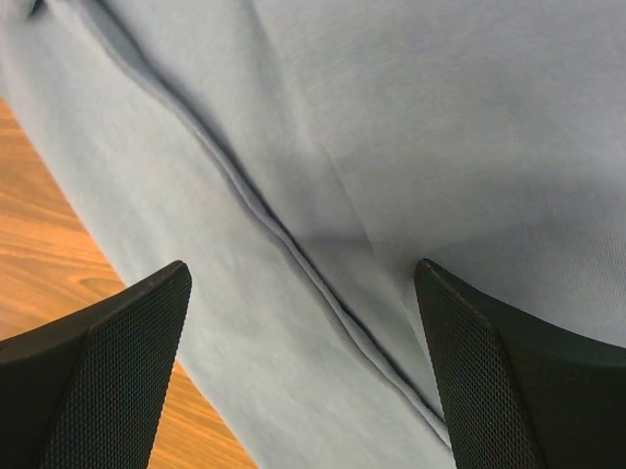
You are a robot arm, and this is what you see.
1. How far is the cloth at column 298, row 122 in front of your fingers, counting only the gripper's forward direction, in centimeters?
roughly 4.8cm
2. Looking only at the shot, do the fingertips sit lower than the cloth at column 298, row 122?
yes
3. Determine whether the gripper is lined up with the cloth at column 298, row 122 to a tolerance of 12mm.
no
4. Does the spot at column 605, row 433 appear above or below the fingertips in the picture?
below
